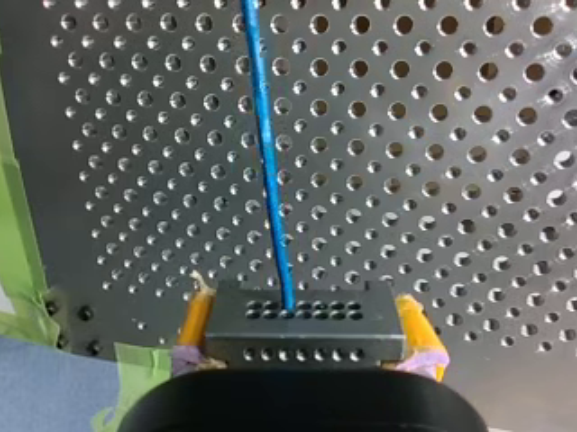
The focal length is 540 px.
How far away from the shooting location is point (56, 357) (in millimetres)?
523

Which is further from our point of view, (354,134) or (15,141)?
(15,141)

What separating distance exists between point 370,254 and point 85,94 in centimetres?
18.8

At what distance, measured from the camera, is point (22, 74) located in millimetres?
323

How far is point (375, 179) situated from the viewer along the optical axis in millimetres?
289

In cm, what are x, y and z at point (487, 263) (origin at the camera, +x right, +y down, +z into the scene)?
(10.8, 2.6, 29.1)

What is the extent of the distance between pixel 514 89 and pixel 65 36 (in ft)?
0.777

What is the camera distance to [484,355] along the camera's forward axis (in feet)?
1.034

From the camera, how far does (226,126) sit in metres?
0.301

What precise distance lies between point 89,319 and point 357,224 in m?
0.215

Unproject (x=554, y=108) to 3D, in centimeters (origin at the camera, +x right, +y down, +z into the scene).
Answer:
(12.3, -4.9, 25.1)

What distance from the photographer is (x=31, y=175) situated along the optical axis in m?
0.353

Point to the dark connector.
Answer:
[311,341]

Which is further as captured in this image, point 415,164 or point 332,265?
point 332,265

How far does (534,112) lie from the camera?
0.842 ft

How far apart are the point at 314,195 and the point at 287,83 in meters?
0.062

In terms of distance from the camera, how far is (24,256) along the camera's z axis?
38.5cm

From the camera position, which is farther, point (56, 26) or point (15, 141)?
point (15, 141)
